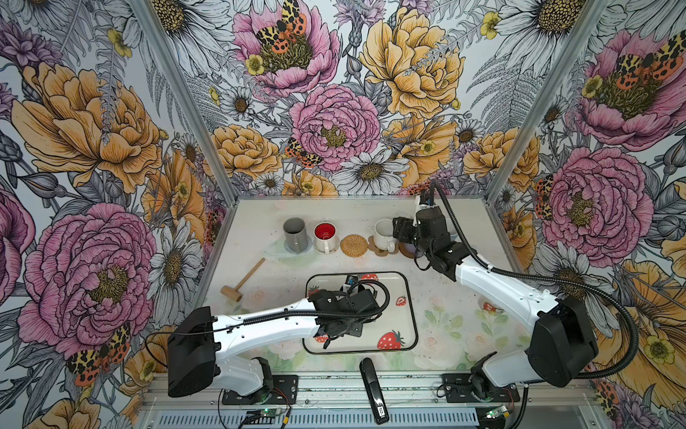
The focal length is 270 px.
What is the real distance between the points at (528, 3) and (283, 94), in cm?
76.7
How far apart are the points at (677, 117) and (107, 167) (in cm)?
125.5
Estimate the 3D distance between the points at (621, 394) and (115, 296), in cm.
126.7
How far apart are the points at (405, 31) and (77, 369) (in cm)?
115.6
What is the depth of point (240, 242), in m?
1.088
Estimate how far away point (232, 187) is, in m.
1.243
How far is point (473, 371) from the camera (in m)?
0.695
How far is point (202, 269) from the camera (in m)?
1.039
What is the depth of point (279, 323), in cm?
48.0
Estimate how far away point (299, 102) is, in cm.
95.3
